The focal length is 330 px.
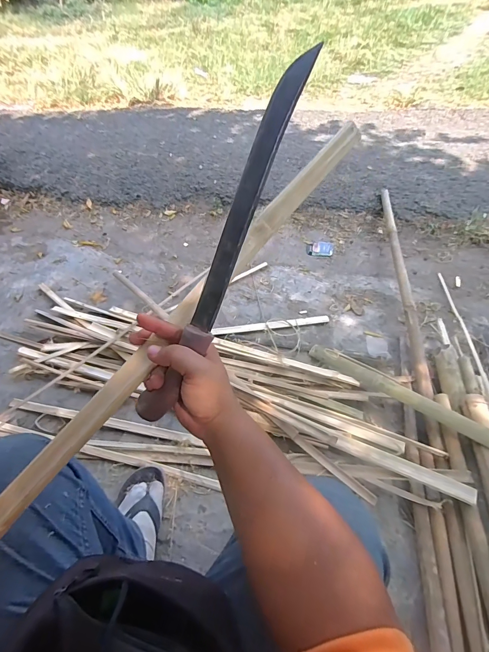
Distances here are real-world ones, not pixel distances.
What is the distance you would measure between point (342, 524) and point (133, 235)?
152.5 cm

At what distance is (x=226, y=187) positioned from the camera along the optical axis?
1.695 meters

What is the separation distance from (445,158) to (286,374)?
1637 mm

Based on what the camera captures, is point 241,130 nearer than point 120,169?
No

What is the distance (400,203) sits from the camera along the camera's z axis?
157.3cm

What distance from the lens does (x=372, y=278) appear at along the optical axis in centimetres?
132.1

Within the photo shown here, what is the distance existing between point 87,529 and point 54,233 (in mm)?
1511

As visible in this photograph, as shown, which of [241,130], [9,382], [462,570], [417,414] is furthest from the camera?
[241,130]

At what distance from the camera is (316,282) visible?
1.323 meters

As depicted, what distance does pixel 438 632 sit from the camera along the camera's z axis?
62.5 centimetres

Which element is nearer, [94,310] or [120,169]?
[94,310]

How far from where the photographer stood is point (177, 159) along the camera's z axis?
1863 mm

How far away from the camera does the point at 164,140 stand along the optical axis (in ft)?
6.628

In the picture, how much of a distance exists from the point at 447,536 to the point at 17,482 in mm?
824

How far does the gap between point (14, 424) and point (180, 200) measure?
119.8 cm

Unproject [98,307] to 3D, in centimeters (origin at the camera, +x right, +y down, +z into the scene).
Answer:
(-54.9, -7.1, 125.7)

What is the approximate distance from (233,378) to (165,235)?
2.968 feet

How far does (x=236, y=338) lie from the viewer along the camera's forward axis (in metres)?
1.066

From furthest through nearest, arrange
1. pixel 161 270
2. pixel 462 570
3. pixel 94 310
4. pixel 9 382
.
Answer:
pixel 161 270
pixel 94 310
pixel 9 382
pixel 462 570

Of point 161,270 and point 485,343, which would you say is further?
point 161,270

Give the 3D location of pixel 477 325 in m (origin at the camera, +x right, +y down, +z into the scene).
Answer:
(0.809, -0.003, 1.159)

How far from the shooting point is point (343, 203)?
157.8 cm

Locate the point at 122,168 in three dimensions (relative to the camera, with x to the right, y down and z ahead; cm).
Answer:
(-67.6, -87.4, 184.6)
